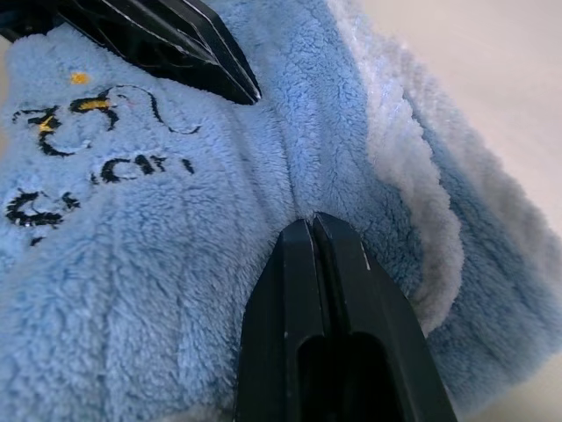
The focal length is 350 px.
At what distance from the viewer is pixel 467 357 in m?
0.072

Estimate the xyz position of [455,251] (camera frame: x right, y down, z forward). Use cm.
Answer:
(4.0, 0.9, 7.6)

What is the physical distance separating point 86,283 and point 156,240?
0.014 m

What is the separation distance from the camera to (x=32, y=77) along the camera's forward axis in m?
0.093

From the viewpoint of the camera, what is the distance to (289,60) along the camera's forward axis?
0.117m

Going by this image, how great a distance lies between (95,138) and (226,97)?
45mm

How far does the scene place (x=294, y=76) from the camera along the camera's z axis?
0.115 metres

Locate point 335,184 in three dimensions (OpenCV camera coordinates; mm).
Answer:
(17, -7, 98)

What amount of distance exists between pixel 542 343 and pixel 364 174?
5.4 cm

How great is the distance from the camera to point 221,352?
0.215 ft

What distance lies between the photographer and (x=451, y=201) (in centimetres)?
8.3

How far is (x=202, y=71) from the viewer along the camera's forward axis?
0.360ft

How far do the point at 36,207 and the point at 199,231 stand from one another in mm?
33

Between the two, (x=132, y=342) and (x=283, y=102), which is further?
(x=283, y=102)

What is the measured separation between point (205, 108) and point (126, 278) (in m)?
0.057

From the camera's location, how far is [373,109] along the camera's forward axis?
0.101 meters

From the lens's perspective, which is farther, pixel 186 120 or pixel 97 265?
pixel 186 120

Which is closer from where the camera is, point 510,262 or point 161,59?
point 510,262

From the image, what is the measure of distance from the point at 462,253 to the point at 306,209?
4.0 cm

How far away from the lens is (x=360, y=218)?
3.61 inches

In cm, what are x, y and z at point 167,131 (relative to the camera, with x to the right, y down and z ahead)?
(-2.8, -2.0, 8.9)
